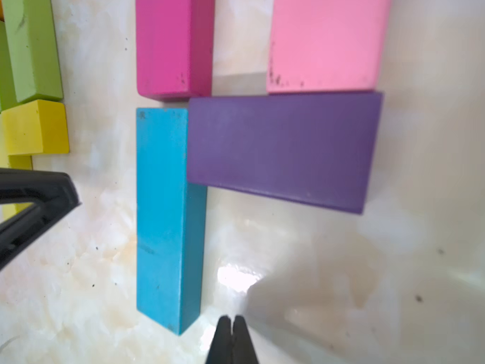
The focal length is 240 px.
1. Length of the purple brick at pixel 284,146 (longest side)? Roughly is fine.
Approximately 6cm.
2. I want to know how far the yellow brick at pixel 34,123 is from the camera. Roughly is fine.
15cm, roughly.
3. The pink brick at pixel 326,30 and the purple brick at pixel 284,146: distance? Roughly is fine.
Roughly 3cm.
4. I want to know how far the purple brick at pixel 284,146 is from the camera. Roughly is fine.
Estimated at 7cm.
